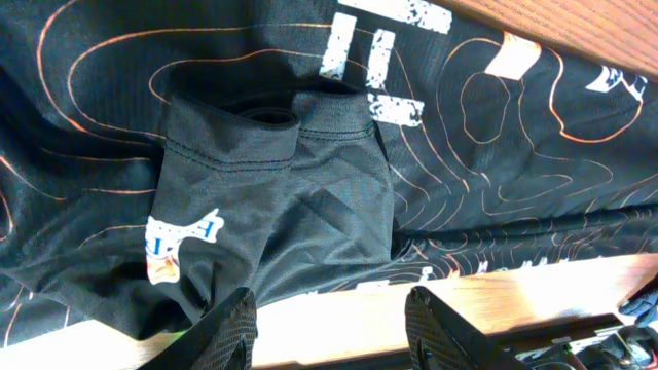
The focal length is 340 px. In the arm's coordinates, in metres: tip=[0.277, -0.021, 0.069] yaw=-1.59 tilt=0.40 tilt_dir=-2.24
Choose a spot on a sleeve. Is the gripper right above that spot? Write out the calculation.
Sleeve: at (278, 194)
Going straight down, the gripper lands at: (285, 182)
Offset right in the image: about -0.003 m
Offset up in the image: about -0.010 m
Image right, in the arm's axes = (cos(yaw), sin(yaw)) = (cos(-1.59), sin(-1.59)) = (-0.019, -1.000)
Image up, in the arm's axes = (-sin(yaw), cos(yaw)) = (1.000, -0.019)
Move = offset right * image right + offset up * image up = -0.003 * (-0.019, -1.000) + (-0.010) * (1.000, -0.019) = (-0.010, 0.003) m
Goal = tip + move = (0.277, -0.021) + (-0.010, 0.003) = (0.267, -0.018) m
Distance to move = sqrt((-0.010)^2 + 0.003^2) = 0.010 m
Lined up (within 0.02 m)? 0.010 < 0.02, so yes
